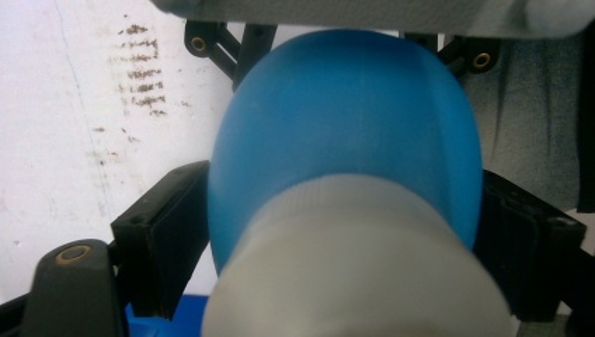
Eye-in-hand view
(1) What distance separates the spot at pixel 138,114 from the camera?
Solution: 10.4 inches
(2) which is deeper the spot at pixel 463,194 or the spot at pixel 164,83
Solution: The spot at pixel 164,83
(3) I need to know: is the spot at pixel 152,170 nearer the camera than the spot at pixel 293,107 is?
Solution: No
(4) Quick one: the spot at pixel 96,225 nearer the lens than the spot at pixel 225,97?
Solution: No
